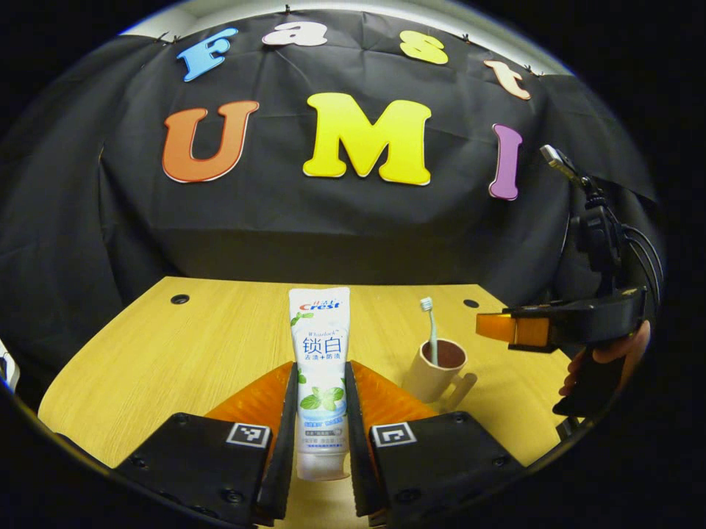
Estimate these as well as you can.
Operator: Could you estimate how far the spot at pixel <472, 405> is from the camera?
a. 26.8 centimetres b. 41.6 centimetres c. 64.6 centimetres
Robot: a
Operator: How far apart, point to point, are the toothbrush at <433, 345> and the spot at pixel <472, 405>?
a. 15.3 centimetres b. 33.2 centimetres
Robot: a
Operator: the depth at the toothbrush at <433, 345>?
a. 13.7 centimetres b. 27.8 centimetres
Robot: b
